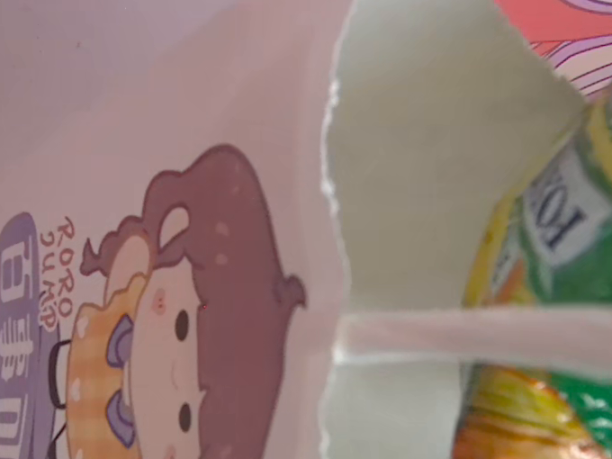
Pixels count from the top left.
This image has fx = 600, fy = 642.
depth of pixel (61, 443)
Answer:
11.7 cm
Please tell me the depth of pixel (254, 344) as seen from the camera.
Answer:
8.8 cm
Does pixel (251, 416) lie farther from the camera than pixel (115, 253)?
Answer:
no
20 cm — is pixel (283, 238) closer than that to the camera?
Answer:
yes
depth from camera for pixel (87, 230)
Answer:
13.0 cm
How far into the scene is pixel (120, 222), counting from the camera?
Answer:
12.2 cm
